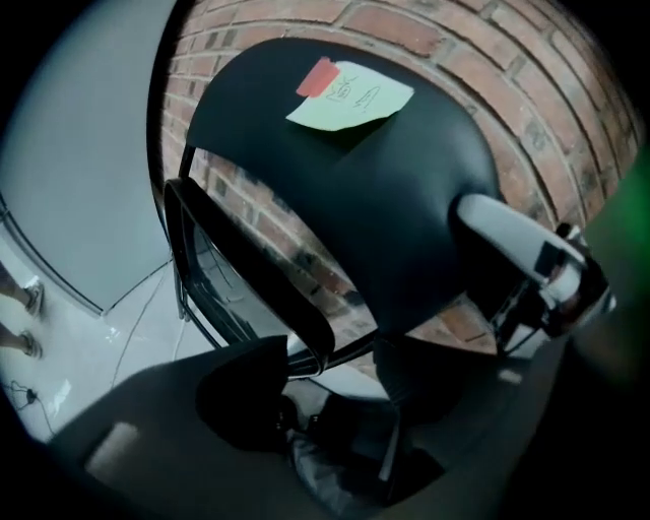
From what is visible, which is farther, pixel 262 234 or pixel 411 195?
pixel 262 234

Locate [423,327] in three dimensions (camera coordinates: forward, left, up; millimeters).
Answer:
(242, -169, -124)

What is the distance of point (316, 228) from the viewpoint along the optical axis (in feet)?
0.570

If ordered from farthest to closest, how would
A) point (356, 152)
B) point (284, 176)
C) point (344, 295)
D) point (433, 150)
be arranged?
point (344, 295), point (284, 176), point (356, 152), point (433, 150)

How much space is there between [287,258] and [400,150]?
9.55 inches

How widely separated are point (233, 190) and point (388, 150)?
0.917 feet

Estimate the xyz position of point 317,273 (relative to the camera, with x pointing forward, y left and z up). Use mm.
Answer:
(269, 22, -25)

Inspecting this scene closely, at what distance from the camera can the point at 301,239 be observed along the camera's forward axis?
0.243 metres

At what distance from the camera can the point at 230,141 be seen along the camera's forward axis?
155 mm

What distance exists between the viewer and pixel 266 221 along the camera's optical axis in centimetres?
25.7

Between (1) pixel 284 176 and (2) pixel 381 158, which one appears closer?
(2) pixel 381 158

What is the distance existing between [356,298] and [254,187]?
0.841 feet

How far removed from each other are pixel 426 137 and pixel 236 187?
0.975 feet

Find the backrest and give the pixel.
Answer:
(346, 161)

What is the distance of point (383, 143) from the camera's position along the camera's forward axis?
0.105m

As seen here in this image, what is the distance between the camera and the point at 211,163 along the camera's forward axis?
9.40 inches

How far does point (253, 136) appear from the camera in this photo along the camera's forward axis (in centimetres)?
14.0

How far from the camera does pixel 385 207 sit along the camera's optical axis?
0.436 ft
